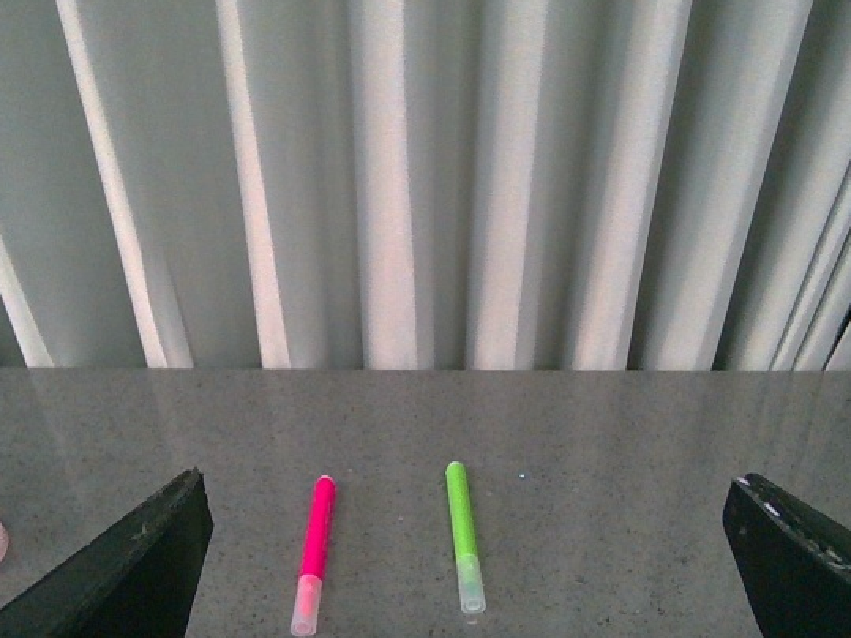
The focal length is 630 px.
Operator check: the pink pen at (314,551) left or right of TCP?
left
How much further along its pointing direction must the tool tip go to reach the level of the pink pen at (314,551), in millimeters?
approx. 227 mm
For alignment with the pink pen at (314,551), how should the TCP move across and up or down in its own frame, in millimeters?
left: 70 mm, then down: 265 mm
